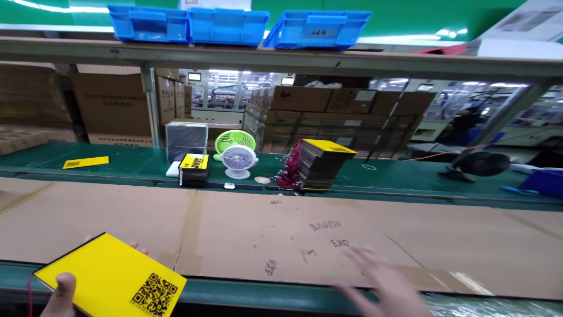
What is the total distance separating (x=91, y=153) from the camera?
26.02 inches

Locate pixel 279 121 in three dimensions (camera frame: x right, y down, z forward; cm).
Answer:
(-1.5, -32.1, 115.4)

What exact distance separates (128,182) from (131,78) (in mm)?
819

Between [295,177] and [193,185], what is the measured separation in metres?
0.448

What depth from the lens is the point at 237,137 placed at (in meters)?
0.871

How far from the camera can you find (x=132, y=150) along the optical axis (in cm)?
80.0

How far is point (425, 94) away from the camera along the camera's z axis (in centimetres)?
141.8

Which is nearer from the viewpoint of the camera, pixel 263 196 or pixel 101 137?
pixel 263 196

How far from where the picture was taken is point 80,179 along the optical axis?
461mm

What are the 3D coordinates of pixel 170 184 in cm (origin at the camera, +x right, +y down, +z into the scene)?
(-43.9, 14.8, 59.6)

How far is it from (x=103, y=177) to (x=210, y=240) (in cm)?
58.8

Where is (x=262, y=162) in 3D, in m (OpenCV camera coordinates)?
(-0.110, 0.032, 1.025)

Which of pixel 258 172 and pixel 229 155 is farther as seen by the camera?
pixel 258 172

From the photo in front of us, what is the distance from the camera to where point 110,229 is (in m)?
0.320

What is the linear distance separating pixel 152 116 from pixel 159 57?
486mm

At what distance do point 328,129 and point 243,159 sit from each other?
84.0cm

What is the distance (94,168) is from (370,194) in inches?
50.29

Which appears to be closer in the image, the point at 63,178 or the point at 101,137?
the point at 63,178

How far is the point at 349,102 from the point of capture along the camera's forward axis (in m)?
1.216

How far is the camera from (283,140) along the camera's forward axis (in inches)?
50.46

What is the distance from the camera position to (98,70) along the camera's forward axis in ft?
2.113
